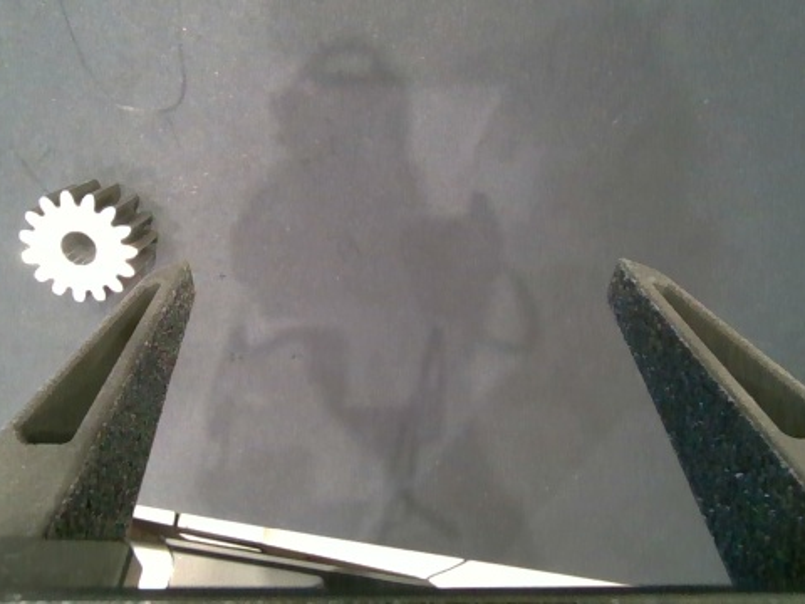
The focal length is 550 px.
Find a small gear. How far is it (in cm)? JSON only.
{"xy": [93, 237], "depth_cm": 23.6}
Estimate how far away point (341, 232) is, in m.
0.268
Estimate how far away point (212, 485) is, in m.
0.325
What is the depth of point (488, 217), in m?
0.267
